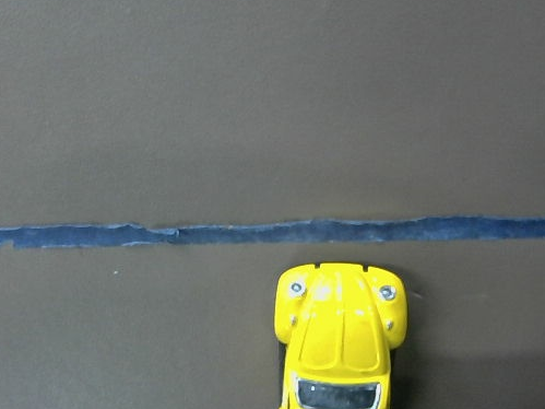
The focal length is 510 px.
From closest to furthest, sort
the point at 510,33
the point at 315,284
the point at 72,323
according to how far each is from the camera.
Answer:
the point at 510,33
the point at 315,284
the point at 72,323

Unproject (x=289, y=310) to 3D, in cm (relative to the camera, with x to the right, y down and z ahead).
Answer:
(0.6, 3.7, 17.8)

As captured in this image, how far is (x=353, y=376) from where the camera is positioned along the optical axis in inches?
6.98

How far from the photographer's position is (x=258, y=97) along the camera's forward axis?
0.172 meters

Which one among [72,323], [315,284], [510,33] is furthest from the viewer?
[72,323]

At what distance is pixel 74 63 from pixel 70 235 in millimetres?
66

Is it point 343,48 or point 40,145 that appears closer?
point 343,48

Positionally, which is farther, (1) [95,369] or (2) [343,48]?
(1) [95,369]

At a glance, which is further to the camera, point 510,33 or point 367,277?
point 367,277

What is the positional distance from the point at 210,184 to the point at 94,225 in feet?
0.163

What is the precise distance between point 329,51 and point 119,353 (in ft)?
0.500

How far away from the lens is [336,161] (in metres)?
0.177

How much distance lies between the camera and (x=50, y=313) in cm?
21.6

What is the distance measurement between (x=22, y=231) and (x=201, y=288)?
73 mm

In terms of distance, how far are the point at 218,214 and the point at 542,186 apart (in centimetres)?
11.5

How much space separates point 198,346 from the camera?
0.705ft

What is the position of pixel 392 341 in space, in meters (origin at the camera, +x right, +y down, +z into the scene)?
(0.043, 0.049, 0.178)

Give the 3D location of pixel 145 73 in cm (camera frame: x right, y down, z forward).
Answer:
(-4.2, -4.4, 17.3)

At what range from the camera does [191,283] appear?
20.3 centimetres

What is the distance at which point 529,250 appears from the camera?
182 mm

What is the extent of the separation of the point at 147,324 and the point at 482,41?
0.539ft

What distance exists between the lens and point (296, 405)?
0.176 meters

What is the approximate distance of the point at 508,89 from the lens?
0.531 ft
